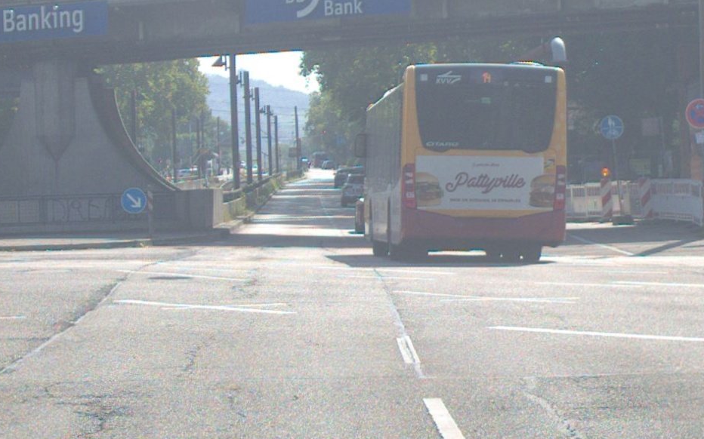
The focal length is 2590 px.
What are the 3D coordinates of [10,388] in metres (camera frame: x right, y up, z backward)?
(-2.44, -1.20, -18.50)

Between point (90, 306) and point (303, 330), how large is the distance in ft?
13.0

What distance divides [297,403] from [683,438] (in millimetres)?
3220

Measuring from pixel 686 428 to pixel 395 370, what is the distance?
4.69 meters

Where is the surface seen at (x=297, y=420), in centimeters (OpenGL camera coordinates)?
(-33, -122, -1580)

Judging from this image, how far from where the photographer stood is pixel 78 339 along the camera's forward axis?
2279 cm

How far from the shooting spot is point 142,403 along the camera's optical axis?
16943 mm

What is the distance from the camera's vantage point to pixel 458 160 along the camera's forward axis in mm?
38861

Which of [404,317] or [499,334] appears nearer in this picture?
[499,334]

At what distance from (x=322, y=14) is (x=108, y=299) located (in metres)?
37.2

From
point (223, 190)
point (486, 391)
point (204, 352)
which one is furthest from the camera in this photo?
point (223, 190)

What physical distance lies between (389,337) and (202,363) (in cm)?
305

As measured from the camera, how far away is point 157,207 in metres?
61.2

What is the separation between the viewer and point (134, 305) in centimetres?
2720

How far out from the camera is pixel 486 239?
39205 mm

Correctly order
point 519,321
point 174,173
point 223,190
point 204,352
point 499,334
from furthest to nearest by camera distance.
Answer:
point 174,173 > point 223,190 > point 519,321 > point 499,334 > point 204,352

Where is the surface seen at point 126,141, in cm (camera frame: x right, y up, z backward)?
(-620, 214, -7105)

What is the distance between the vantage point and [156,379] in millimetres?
18985

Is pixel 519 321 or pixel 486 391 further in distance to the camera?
pixel 519 321

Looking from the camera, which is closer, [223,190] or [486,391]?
[486,391]

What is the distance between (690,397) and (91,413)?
392 centimetres

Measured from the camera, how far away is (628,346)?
21.6 metres

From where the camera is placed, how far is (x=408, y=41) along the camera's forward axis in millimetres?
74143
